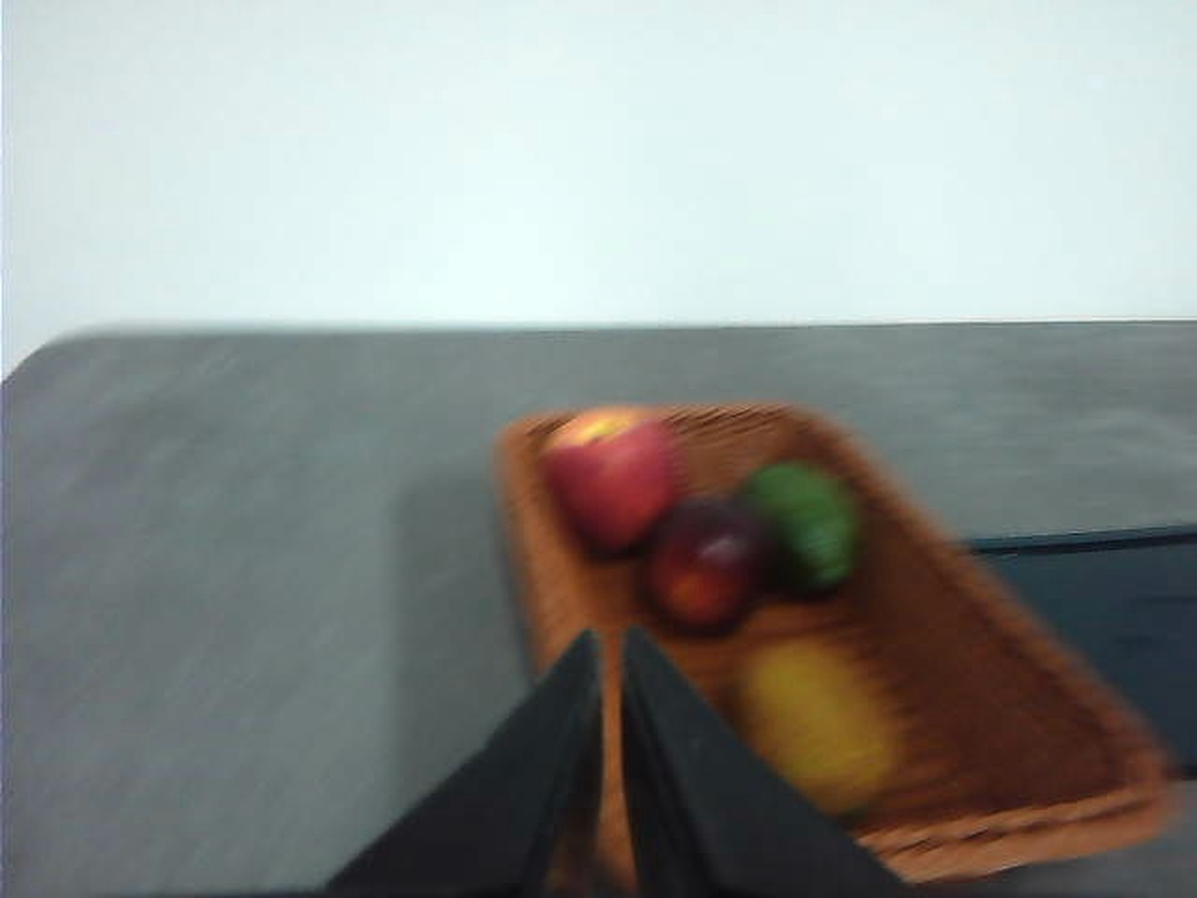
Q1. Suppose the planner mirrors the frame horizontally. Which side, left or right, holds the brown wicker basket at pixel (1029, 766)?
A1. left

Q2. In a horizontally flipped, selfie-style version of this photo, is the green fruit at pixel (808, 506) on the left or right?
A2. left

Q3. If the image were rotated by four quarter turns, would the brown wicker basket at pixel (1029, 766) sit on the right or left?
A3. right

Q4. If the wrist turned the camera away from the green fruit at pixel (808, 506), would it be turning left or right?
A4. left

